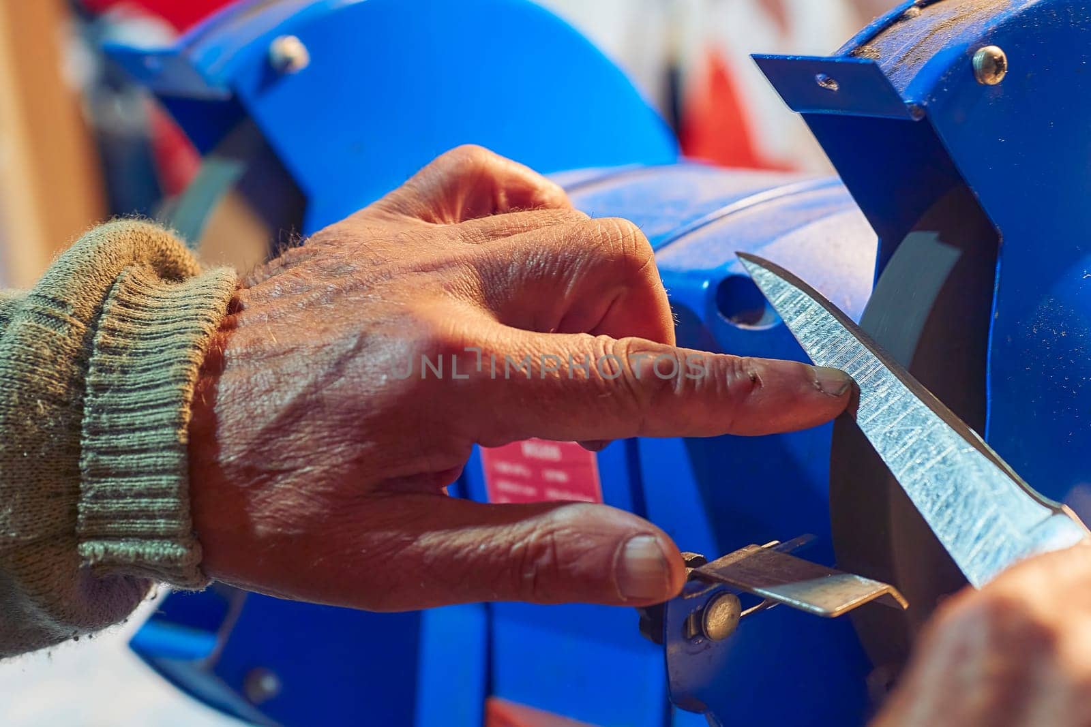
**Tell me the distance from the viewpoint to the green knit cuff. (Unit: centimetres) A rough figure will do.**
I'd say 40 cm.

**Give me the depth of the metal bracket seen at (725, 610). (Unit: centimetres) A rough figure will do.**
Maybe 41 cm.

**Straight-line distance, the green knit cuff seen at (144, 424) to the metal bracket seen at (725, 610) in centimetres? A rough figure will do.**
Around 17 cm.

